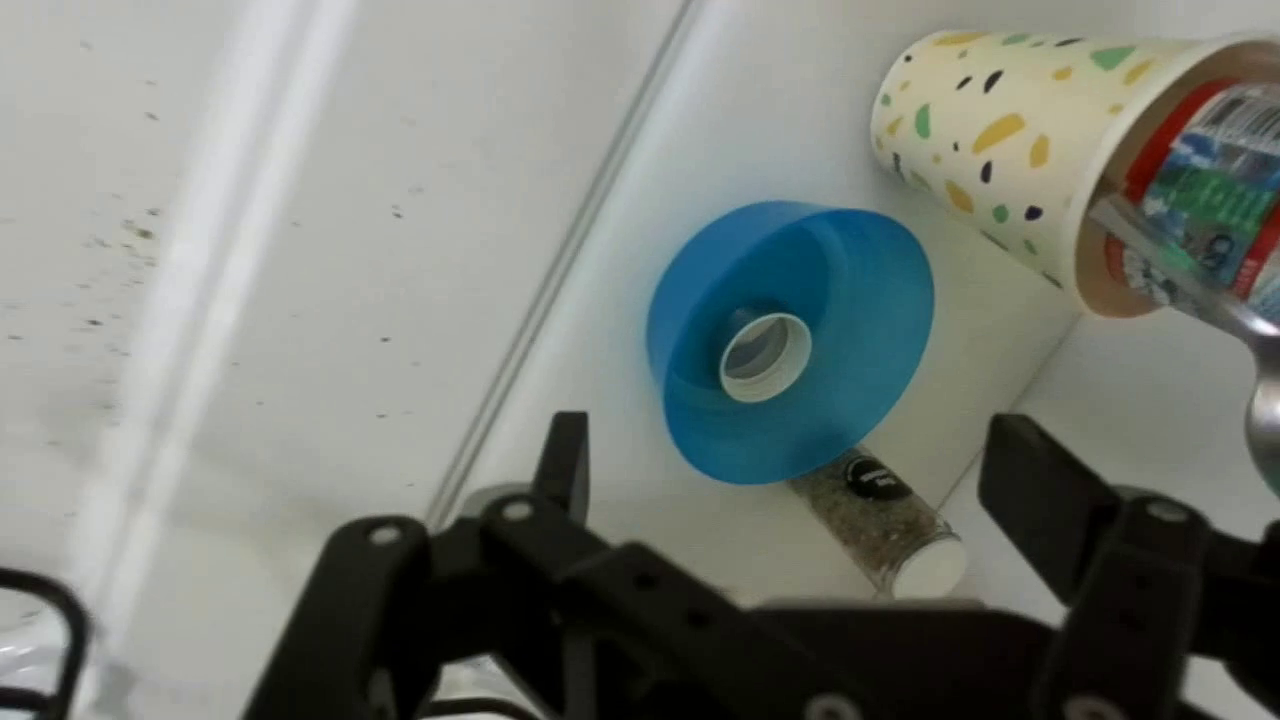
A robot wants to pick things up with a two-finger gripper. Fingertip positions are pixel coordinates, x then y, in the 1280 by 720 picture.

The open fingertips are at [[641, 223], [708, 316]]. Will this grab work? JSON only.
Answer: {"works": true}

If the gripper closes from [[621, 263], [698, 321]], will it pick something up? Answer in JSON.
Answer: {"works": true}

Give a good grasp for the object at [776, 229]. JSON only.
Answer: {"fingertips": [[629, 369], [771, 169]]}

